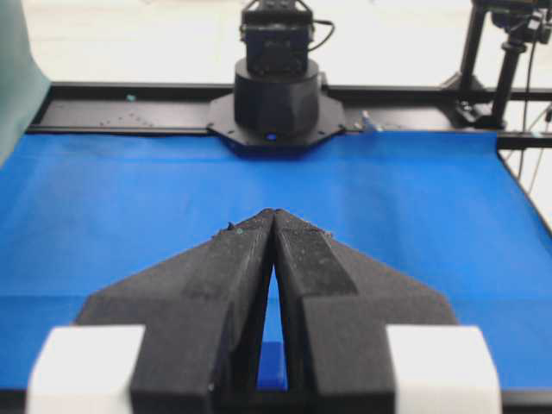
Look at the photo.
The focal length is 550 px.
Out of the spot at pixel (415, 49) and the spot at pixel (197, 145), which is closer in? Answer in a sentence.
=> Between the spot at pixel (415, 49) and the spot at pixel (197, 145), the lens is nearest to the spot at pixel (197, 145).
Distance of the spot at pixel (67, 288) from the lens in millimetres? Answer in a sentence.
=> The picture puts the spot at pixel (67, 288) at a depth of 104 millimeters.
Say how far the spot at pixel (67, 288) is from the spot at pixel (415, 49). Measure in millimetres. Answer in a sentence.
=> The distance separating the spot at pixel (67, 288) and the spot at pixel (415, 49) is roughly 2531 millimeters.
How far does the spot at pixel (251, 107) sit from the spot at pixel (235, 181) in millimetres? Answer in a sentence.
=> The straight-line distance between the spot at pixel (235, 181) and the spot at pixel (251, 107) is 118 millimeters.
